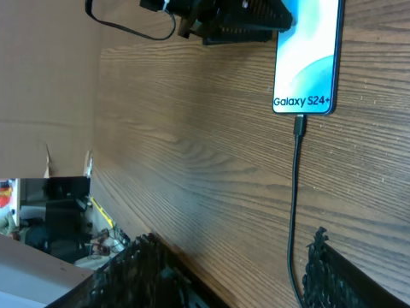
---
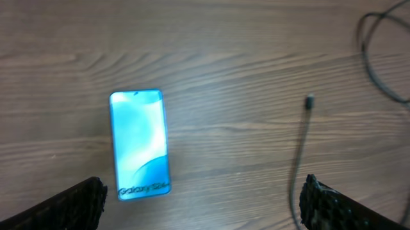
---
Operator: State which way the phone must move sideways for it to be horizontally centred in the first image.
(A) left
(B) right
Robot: A
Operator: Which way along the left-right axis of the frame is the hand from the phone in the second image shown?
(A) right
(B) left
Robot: A
